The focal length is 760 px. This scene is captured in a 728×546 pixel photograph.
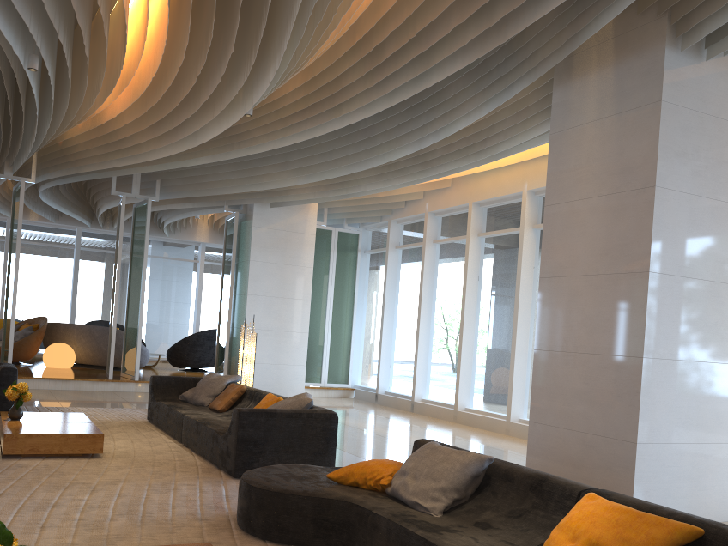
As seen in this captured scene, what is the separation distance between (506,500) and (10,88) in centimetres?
801

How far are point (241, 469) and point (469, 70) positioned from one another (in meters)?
4.30

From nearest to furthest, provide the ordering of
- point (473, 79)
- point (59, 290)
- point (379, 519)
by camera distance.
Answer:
point (379, 519)
point (473, 79)
point (59, 290)

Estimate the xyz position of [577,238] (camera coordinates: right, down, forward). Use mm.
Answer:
(1745, -285, 6194)

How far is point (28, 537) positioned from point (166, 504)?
3.62 ft

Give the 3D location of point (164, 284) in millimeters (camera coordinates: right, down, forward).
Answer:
(-5405, 334, 21017)

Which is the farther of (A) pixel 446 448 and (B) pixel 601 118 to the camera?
(B) pixel 601 118

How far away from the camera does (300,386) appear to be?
568 inches

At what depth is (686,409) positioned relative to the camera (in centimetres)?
558

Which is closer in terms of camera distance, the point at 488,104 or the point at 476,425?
the point at 488,104

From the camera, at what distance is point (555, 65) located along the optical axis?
22.1 ft

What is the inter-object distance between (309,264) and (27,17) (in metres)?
8.47

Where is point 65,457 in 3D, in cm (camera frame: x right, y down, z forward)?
(-261, 161, 669)

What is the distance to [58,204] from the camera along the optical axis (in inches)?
658

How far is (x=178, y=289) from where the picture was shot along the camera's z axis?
2118 cm

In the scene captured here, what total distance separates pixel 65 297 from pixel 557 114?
16358mm

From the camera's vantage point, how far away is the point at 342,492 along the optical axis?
4.40 metres

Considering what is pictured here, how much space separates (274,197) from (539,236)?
16.4ft

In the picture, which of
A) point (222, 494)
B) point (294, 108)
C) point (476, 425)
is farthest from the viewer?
point (476, 425)

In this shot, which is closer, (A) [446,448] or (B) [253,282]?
(A) [446,448]

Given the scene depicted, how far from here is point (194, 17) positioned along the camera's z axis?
8543 millimetres

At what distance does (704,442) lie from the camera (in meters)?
5.66

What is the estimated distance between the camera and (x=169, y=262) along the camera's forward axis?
69.3 feet
